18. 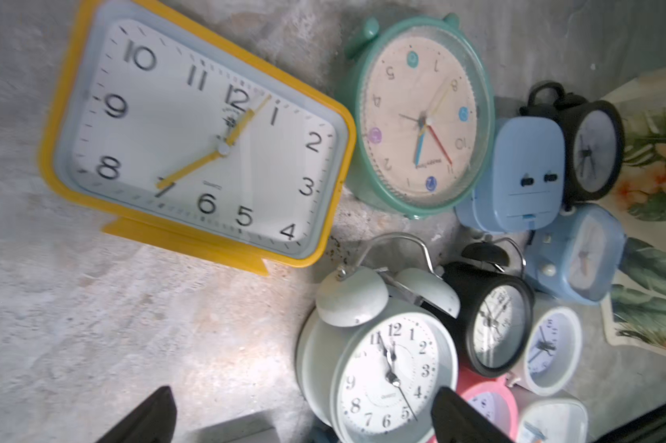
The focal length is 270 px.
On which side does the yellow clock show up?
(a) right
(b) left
(b)
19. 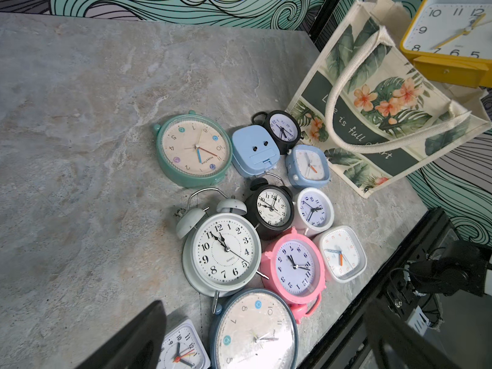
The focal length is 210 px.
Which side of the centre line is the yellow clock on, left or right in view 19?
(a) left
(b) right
(b)
